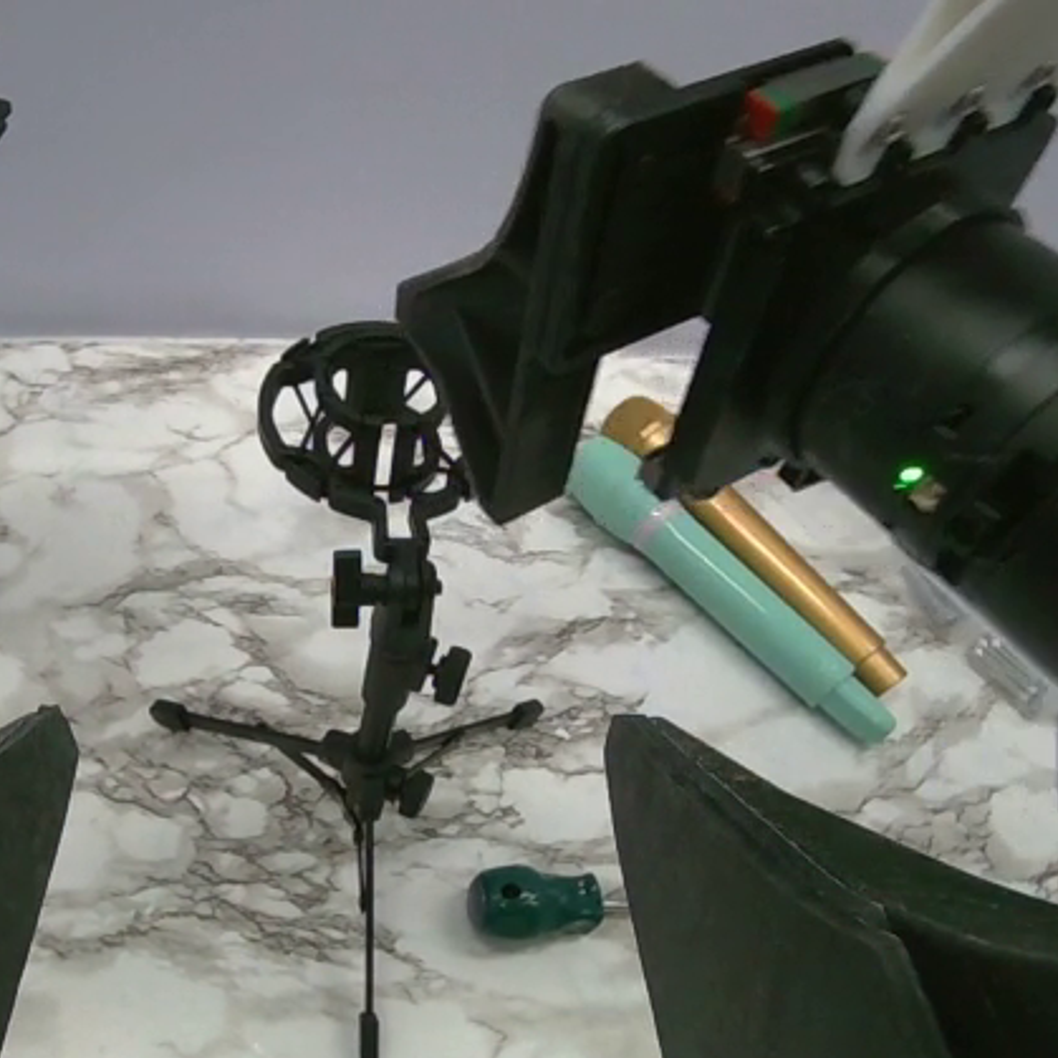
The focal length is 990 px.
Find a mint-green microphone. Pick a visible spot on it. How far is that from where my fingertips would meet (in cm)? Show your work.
Where the fingertips would meet: at (345, 743), depth ≈ 14.9 cm
Mint-green microphone: at (602, 486), depth ≈ 58.9 cm
Forward = object depth − fingertip depth = 58.9 − 14.9 = 44.0 cm
Right of the fingertips ≈ 13.4 cm
Down from the fingertips ≈ -9.7 cm
Total distance = √(forward² + right² + down²) = √(44.0² + 13.4² + (-9.7)²) = 47.0 cm
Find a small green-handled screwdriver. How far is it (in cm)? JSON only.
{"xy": [513, 902], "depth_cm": 43.2}
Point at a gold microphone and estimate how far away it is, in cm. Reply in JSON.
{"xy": [642, 427], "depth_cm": 60.9}
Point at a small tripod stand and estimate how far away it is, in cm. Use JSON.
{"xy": [344, 465], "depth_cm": 35.5}
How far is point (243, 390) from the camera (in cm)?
64.6
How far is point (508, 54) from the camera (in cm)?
54.8
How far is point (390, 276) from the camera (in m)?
0.659
